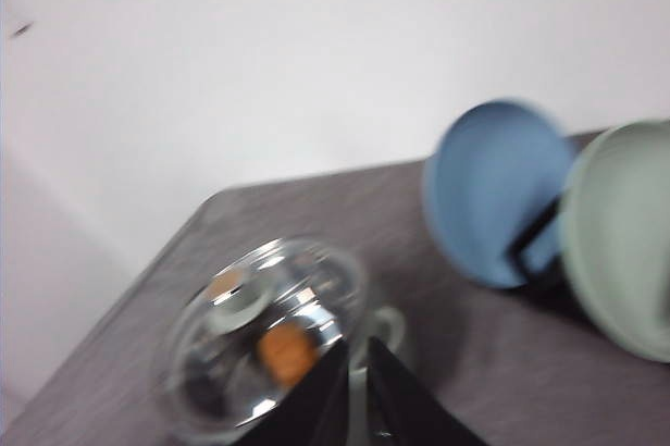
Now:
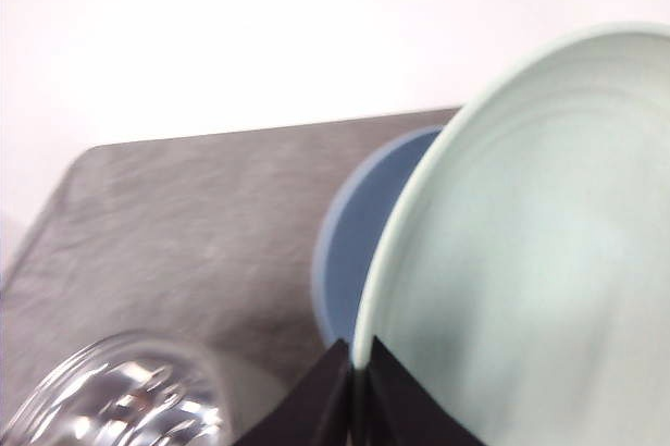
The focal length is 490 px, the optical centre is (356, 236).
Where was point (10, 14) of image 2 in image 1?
[200, 79]
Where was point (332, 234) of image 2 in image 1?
[440, 152]
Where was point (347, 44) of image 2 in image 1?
[438, 97]
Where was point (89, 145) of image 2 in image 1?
[220, 188]
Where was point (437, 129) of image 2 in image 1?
[507, 104]
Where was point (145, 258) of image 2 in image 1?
hidden
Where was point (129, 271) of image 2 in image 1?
hidden
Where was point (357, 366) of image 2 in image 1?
on the gripper
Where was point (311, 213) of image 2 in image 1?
[402, 212]
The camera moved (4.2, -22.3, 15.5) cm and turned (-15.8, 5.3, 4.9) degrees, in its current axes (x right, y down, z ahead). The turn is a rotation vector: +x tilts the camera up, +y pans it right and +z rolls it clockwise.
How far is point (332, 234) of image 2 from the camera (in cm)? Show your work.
In image 1: (440, 152)
Lens distortion: small
With the camera's turn undone = (440, 152) rotated by (15.8, -5.3, -4.9) degrees = (385, -2)
Parallax in y = -2 − 234 = -236 px
Pixels from centre = -2 − 236 = -238 px
Depth = (focal length × move down − pixels from centre × move ahead) ÷ parallax = (490 × (-22.3) − (-238) × 15.5) ÷ (-236) = (-10927 − (-3689)) ÷ (-236) = -7238 ÷ (-236) = 30.7 cm
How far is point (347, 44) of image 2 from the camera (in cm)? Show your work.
In image 1: (438, 97)
Lens distortion: small
With the camera's turn undone = (438, 97) rotated by (15.8, -5.3, -4.9) degrees = (380, -69)
Parallax in y = -69 − 44 = -113 px
Pixels from centre = -69 − 236 = -305 px
Depth = (focal length × move down − pixels from centre × move ahead) ÷ parallax = (490 × (-22.3) − (-305) × 15.5) ÷ (-113) = (-10927 − (-4727.5)) ÷ (-113) = -6199.5 ÷ (-113) = 54.9 cm
